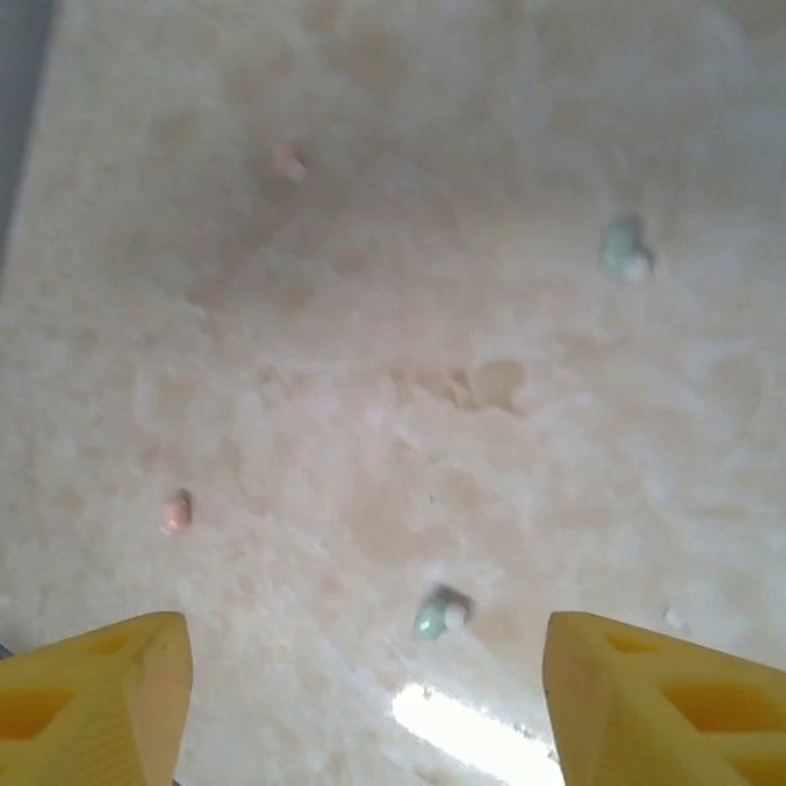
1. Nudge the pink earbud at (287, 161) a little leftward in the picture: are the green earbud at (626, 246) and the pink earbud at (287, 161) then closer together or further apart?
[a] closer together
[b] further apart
b
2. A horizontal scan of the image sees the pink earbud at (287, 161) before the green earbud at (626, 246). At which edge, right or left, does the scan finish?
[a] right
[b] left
a
